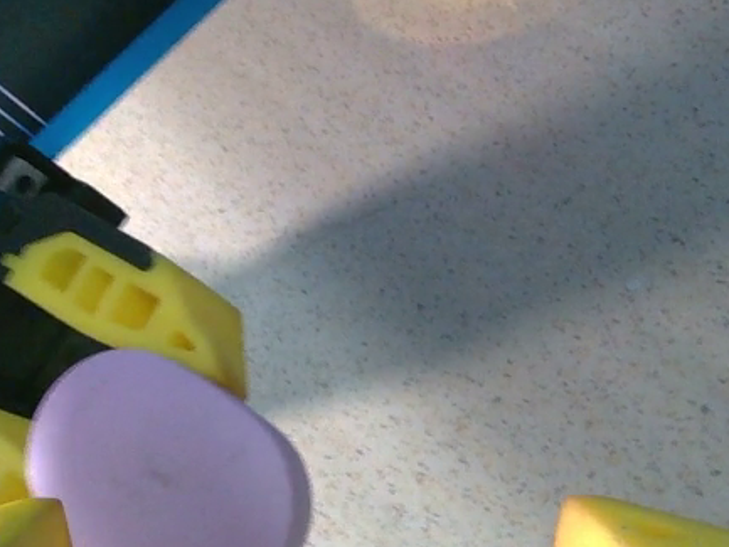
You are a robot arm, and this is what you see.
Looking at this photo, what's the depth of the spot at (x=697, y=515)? around 308 mm
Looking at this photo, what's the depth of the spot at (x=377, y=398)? around 387 mm
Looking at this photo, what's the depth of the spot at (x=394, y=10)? around 523 mm
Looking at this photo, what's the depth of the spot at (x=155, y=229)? around 518 mm
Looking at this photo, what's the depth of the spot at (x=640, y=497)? around 319 mm
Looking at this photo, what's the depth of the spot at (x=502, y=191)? around 418 mm
